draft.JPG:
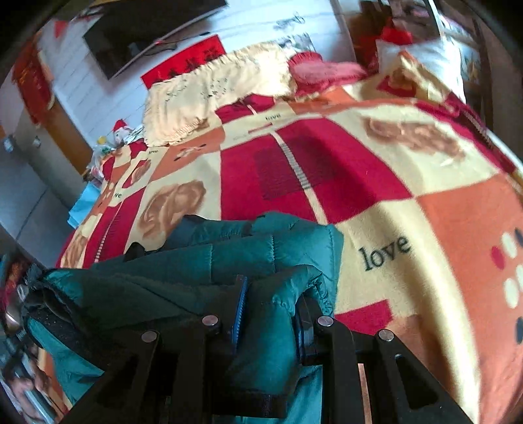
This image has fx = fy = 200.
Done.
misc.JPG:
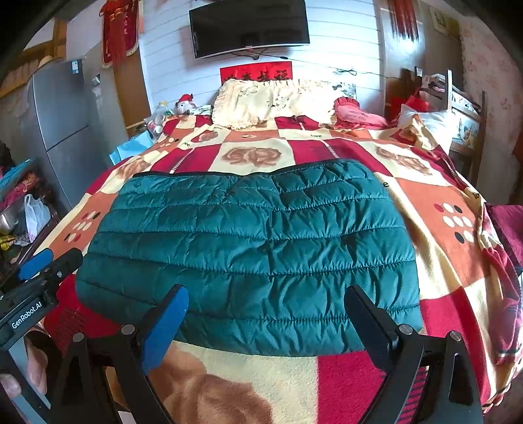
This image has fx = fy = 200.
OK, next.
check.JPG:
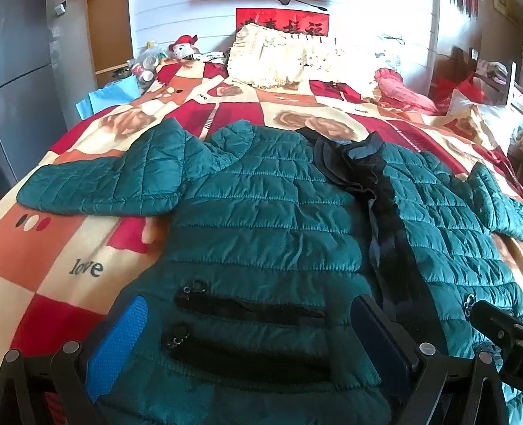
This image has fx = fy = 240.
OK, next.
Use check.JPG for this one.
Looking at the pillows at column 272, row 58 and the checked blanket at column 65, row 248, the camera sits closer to the checked blanket.
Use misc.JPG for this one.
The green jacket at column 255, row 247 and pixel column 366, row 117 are 1.072m apart.
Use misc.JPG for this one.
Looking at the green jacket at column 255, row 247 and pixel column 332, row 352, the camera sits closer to pixel column 332, row 352.
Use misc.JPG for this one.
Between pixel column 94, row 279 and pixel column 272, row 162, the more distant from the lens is pixel column 272, row 162.
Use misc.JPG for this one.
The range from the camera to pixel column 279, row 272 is 0.182m.
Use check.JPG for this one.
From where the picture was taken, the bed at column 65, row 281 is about 0.202m away.
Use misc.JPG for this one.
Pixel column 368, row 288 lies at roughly 0.159m from the camera.
